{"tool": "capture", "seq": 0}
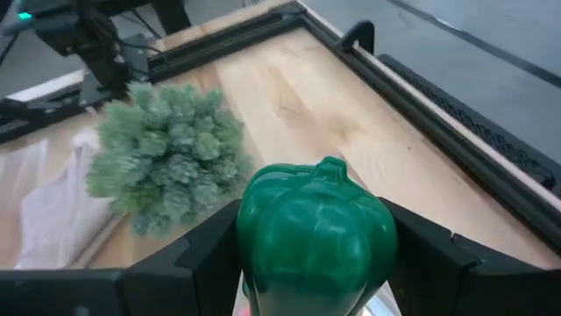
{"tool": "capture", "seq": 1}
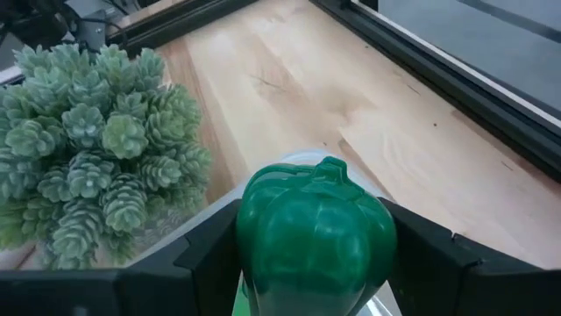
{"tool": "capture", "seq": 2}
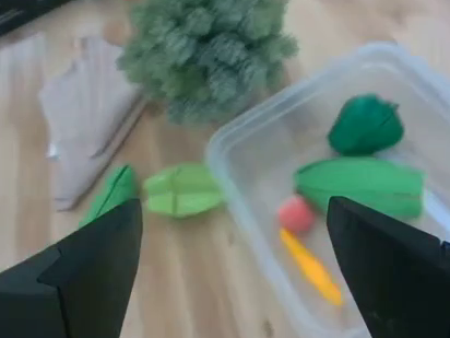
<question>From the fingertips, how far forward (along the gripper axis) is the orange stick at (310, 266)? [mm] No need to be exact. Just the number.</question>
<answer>121</answer>
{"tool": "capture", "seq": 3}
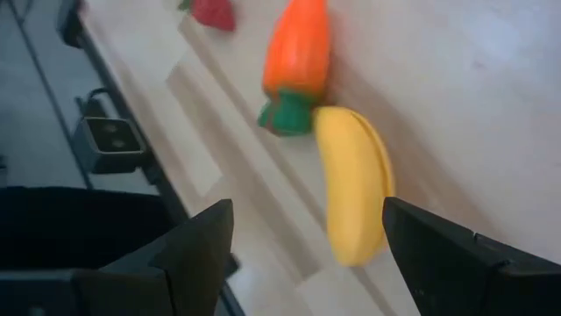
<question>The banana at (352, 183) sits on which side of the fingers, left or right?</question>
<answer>right</answer>
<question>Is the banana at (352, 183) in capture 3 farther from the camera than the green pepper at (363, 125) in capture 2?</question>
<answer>no</answer>
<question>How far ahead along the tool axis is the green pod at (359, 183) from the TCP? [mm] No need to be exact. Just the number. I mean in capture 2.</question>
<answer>129</answer>
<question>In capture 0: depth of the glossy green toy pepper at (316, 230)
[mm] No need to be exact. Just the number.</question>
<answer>70</answer>
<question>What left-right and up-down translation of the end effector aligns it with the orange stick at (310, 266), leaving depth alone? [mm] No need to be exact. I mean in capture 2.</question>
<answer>right 70, then down 118</answer>
